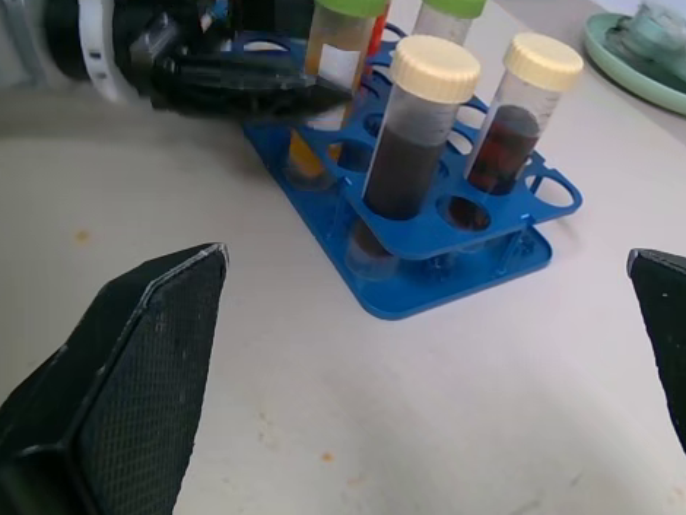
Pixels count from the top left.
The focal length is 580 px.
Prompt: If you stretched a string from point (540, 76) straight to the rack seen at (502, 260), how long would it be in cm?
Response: 10 cm.

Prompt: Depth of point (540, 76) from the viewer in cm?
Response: 25 cm.

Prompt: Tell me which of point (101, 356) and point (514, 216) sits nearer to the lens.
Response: Point (101, 356).

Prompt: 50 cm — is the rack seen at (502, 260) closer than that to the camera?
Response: Yes.

